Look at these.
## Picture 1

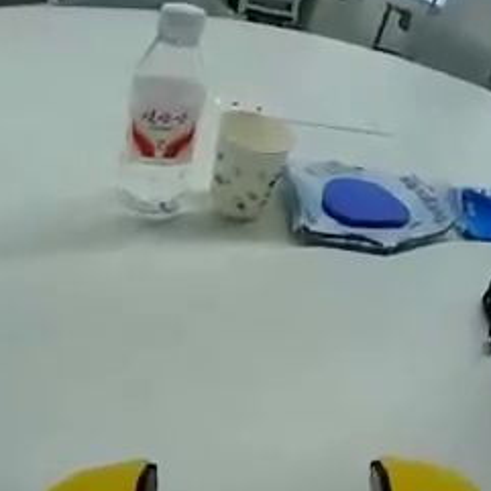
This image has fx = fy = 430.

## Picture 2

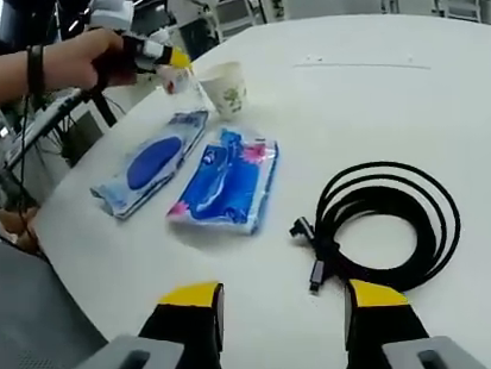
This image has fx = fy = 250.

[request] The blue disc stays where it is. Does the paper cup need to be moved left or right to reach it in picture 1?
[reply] right
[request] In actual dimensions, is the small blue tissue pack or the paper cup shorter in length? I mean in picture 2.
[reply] paper cup
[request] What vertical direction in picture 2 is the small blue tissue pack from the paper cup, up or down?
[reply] down
